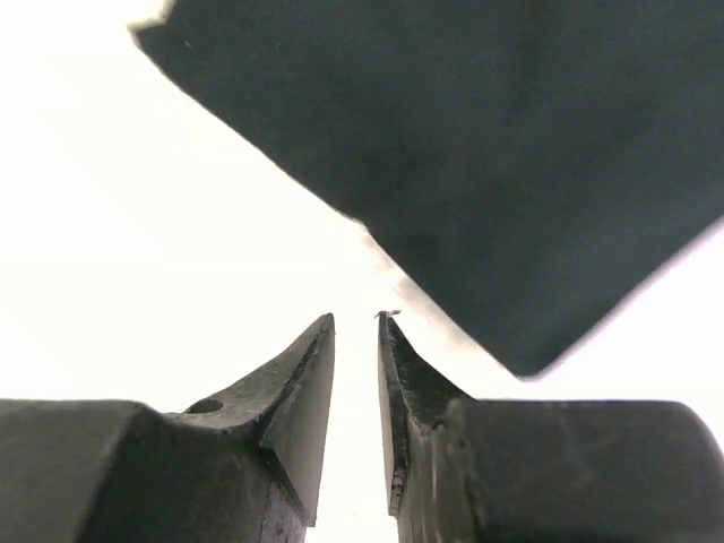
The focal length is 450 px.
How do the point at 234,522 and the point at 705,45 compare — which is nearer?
the point at 234,522

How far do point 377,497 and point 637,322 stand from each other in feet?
0.760

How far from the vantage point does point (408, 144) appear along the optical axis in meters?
0.168

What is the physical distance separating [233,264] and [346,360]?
0.091 m

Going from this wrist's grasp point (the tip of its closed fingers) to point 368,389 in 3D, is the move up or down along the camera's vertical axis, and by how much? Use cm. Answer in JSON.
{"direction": "down", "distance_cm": 5.6}

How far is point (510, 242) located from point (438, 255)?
3.6cm

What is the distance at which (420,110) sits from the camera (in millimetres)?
161

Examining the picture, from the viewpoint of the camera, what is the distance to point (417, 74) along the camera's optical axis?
0.154 meters

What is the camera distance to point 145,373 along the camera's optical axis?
218 mm

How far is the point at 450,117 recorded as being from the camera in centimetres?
16.6

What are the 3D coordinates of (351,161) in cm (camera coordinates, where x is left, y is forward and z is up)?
(0.8, 17.4, 4.2)

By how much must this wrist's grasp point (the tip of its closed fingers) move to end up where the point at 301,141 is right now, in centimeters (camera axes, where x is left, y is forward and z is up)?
(2.1, 2.1, 6.7)

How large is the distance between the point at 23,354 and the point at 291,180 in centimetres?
14.0

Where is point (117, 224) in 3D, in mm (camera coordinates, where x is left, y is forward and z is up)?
(103, 179, 18)

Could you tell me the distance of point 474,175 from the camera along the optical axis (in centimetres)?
18.6

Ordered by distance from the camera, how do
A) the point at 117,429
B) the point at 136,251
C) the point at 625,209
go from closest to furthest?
the point at 117,429 → the point at 136,251 → the point at 625,209

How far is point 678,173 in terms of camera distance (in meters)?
0.222

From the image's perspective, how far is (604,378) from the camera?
314 mm

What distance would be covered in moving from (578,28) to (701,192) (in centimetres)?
13.2

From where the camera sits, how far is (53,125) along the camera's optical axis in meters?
0.155

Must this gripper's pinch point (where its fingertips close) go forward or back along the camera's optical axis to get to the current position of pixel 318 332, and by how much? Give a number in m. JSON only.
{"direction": "back", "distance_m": 0.018}

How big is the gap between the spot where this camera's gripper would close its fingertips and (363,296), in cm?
8.9

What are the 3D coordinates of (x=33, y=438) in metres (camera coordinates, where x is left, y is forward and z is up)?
(0.025, 0.032, -0.012)

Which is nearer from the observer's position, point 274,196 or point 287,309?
point 274,196

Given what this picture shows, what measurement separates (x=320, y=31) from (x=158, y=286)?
12.8cm

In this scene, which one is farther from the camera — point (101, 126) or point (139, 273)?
point (139, 273)

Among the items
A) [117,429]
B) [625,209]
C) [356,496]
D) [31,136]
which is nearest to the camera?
[117,429]
